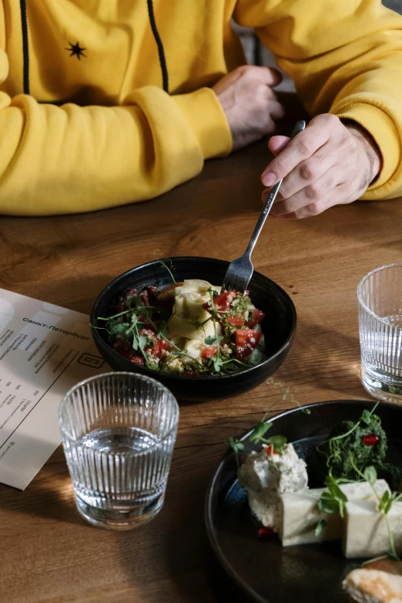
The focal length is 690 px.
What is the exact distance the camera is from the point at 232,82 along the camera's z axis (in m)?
1.41

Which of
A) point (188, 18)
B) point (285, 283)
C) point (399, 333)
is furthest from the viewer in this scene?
point (188, 18)

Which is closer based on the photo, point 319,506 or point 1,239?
point 319,506

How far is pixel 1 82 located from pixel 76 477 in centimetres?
94

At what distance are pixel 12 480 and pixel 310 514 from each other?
1.08 ft

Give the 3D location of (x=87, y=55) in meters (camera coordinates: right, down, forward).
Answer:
(-0.23, -0.49, 1.38)

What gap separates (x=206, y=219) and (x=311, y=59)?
48 cm

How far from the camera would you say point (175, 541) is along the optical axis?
69cm

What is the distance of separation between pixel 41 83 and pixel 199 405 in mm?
900

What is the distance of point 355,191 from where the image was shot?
1.21m

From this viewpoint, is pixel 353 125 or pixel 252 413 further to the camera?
pixel 353 125

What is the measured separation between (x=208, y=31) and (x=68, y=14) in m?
0.29

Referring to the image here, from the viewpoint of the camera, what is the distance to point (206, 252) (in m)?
1.14

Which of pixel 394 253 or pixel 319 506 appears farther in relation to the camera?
pixel 394 253

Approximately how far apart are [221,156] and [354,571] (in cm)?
95

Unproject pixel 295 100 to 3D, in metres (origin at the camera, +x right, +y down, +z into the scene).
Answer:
(0.21, -0.46, 1.55)

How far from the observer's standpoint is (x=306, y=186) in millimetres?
1137

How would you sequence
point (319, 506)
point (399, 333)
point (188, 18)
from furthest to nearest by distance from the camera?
point (188, 18) → point (399, 333) → point (319, 506)

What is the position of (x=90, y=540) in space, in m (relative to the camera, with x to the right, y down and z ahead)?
(-0.11, 0.24, 0.69)

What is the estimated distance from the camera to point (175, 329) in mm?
877

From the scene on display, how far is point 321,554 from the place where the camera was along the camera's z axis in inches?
25.6

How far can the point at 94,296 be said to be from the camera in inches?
41.2

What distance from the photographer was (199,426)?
83cm
